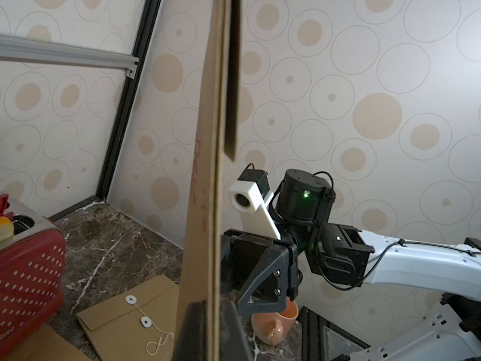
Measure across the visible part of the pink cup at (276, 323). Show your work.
True size ≈ 11.1 cm
Edge pixels: (255, 334), (298, 314)
Size in the image = √((298 - 255)² + (334 - 314)²) = 47 px
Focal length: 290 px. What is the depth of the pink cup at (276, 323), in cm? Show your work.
Depth = focal length · true size / size in the image = 290 · 11.1 / 47 = 68.5 cm
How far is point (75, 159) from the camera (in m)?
0.827
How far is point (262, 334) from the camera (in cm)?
67.7
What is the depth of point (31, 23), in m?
0.546
